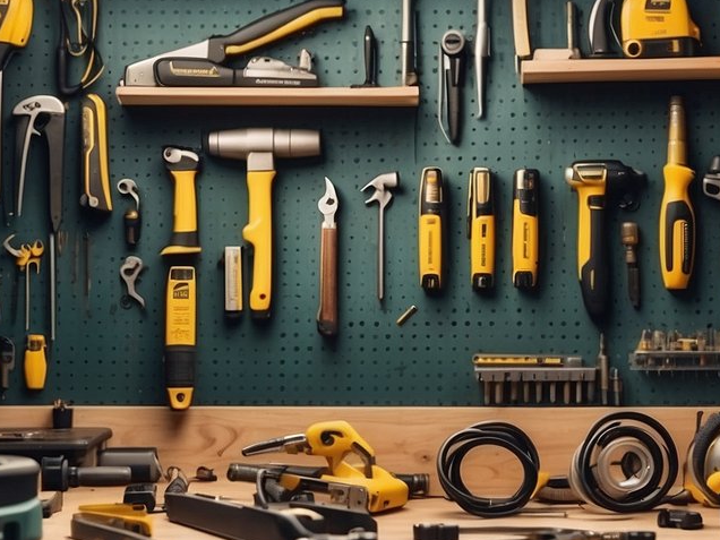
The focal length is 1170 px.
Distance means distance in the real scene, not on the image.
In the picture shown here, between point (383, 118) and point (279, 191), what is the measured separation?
30 centimetres

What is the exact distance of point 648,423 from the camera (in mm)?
2217

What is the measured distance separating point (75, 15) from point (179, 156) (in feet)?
1.39

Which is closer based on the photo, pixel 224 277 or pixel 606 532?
pixel 606 532

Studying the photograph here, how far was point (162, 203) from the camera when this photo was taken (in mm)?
2786

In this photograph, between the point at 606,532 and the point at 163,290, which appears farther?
the point at 163,290

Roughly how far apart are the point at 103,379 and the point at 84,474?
0.36 metres

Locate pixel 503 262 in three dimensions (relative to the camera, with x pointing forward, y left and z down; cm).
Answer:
(274, -34, -2)

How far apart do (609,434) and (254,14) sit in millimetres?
1299

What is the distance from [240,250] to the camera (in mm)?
2746

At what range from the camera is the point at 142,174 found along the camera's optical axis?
2.79 m

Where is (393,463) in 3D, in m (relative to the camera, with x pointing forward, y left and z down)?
(2.67, -0.08, 0.44)

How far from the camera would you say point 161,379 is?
9.11 feet

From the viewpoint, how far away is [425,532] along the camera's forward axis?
6.41ft

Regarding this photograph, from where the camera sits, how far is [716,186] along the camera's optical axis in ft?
8.74

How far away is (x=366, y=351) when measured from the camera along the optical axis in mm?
2751

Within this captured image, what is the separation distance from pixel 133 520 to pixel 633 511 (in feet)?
3.08

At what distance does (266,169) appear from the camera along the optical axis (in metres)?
2.72

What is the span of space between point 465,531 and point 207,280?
1019 millimetres

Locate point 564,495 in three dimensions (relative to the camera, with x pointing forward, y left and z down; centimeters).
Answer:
(236, -42, 46)

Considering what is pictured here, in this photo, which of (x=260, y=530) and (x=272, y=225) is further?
(x=272, y=225)
